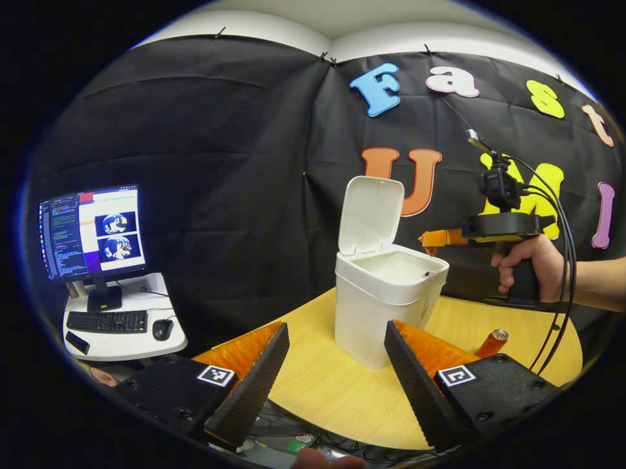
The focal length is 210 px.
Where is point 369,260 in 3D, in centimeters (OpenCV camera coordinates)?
(12.8, 6.7, 46.1)

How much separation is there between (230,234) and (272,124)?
1.782 ft

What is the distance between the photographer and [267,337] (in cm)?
11.9

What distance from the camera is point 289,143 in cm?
81.2

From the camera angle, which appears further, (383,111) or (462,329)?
(383,111)

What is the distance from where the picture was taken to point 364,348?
14.74 inches

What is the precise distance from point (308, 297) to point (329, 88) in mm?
1182

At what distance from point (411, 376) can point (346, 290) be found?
32.7 centimetres

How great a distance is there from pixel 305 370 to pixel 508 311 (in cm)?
73.5

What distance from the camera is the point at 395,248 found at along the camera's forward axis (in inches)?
19.77

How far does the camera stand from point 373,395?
11.51 inches

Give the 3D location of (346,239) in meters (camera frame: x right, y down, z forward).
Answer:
(0.068, 0.011, 0.422)

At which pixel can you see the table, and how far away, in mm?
(330, 391), 317 mm

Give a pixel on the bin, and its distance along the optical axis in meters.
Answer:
(375, 313), 0.331 meters

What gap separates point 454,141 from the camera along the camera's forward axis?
530 mm

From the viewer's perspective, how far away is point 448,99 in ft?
1.620

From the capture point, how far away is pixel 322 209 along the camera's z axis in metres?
0.879

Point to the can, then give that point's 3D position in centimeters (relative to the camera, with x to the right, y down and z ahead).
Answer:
(491, 344), at (41.0, 30.1, 28.7)

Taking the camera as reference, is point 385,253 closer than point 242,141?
Yes

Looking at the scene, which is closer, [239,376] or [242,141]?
[239,376]
